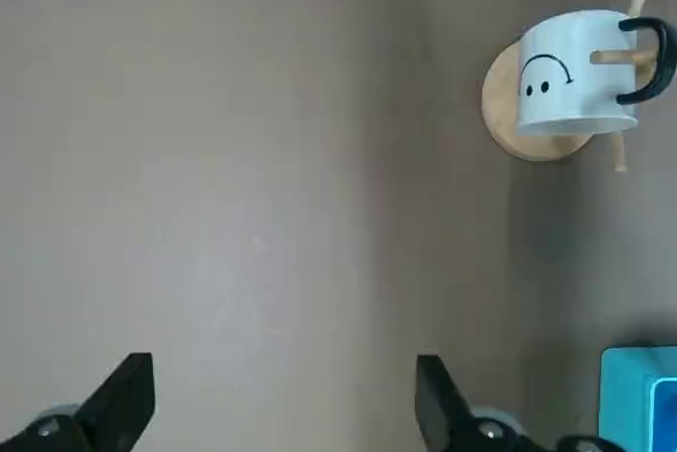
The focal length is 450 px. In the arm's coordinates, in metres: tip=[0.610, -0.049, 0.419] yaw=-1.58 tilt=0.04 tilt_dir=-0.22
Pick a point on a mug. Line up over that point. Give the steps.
Mug: pixel (570, 94)
Spot straight below the gripper: (307, 226)
Gap right in the image ~ 0.215 m
Gap up in the image ~ 0.128 m
Image right, in the arm's axes = (cos(yaw), sin(yaw)) = (cos(-1.58), sin(-1.58)) = (-0.009, -1.000)
Image up, in the arm's axes = (-sin(yaw), cos(yaw)) = (1.000, -0.009)
Move = gap right * image right + gap up * image up = 0.215 * (-0.009, -1.000) + 0.128 * (1.000, -0.009) = (0.126, -0.216) m
Goal = tip + move = (0.610, -0.049) + (0.126, -0.216) = (0.736, -0.265) m
Length of the move = sqrt(0.126**2 + (-0.216)**2) = 0.250 m
Already lined up (within 0.02 m)? 0.250 >= 0.02, so no
